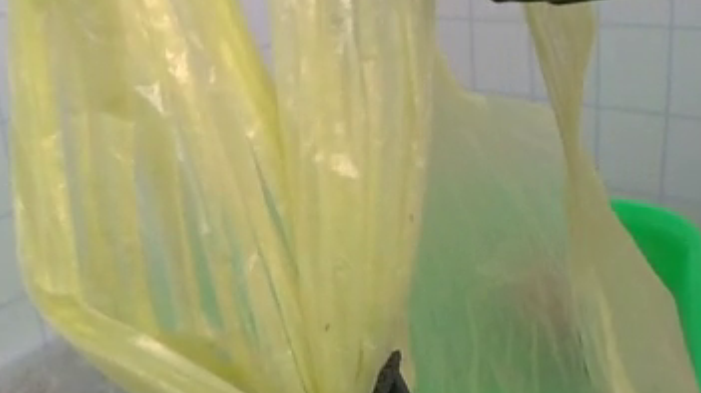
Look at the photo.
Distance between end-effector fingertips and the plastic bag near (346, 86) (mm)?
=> 36 mm
